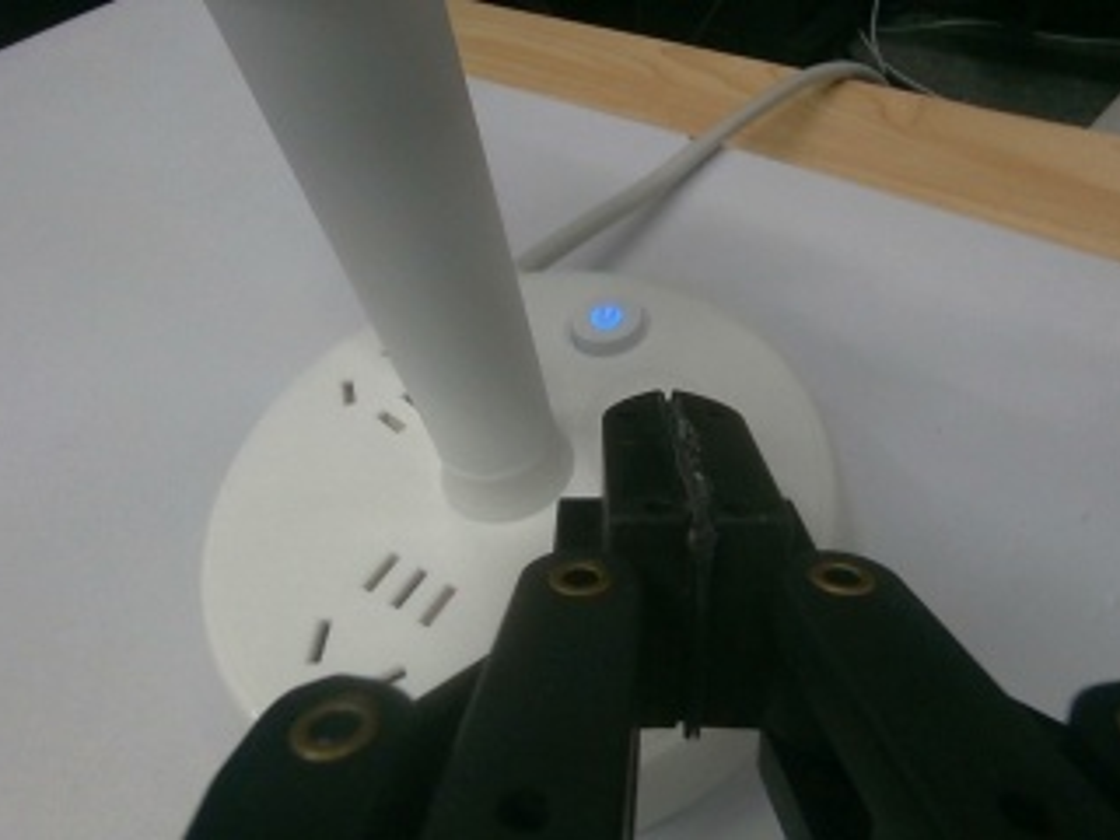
Side to side, the width of the blue-lit power button is about 15mm.
Along the camera's viewing axis, the blue-lit power button is 159mm out.
